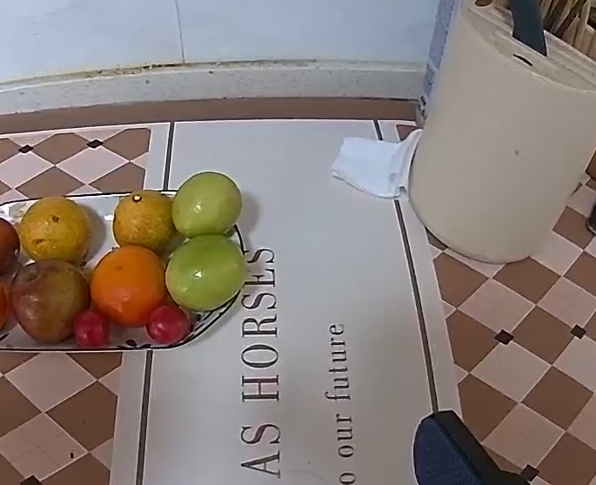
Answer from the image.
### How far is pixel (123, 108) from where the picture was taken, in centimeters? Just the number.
57.7

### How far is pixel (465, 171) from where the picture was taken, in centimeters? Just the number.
42.7

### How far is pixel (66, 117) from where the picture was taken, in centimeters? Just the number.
56.4

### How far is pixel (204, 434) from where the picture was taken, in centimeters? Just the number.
37.3

